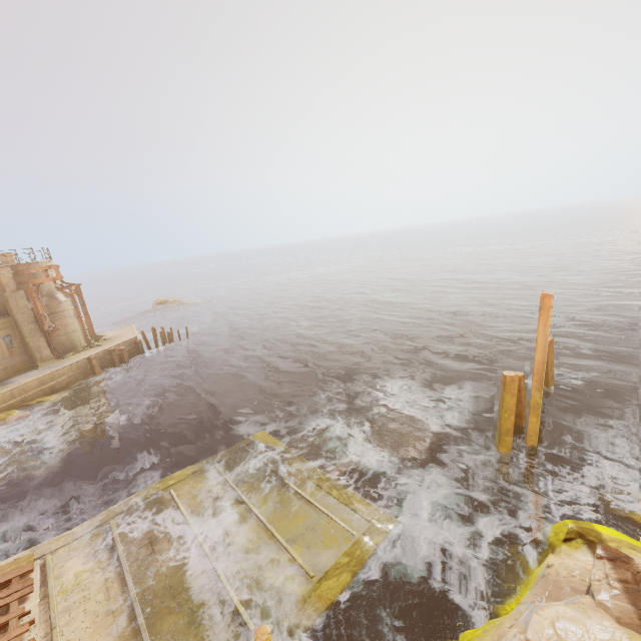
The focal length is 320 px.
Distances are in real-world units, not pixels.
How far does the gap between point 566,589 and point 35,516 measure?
1608 cm

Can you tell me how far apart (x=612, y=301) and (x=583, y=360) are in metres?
14.0

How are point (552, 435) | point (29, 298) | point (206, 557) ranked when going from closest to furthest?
1. point (206, 557)
2. point (552, 435)
3. point (29, 298)

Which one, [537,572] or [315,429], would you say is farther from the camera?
[315,429]

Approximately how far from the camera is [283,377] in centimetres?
2103

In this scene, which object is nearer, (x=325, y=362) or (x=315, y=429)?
(x=315, y=429)

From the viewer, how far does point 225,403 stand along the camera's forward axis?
18.6 m

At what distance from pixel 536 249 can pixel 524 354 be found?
58559 mm

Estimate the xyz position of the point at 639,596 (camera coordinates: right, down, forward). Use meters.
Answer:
(5.32, 4.60, 5.34)

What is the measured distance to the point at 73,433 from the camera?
16.6m

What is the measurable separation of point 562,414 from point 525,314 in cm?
1550

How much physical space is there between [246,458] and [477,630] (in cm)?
854

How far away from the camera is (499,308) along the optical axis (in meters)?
29.3

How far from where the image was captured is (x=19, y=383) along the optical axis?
763 inches

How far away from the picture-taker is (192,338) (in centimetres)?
3394

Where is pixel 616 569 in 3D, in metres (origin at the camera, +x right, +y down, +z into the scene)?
(5.32, 4.47, 5.76)

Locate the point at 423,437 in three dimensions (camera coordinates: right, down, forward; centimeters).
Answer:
(402, 457, 1255)

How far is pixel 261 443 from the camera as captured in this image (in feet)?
42.7

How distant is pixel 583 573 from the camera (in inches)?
242

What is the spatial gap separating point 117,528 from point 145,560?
72.4 inches

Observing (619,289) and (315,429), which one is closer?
(315,429)

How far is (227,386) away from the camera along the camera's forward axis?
68.3 ft

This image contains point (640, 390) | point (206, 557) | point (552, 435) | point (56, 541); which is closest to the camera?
point (206, 557)
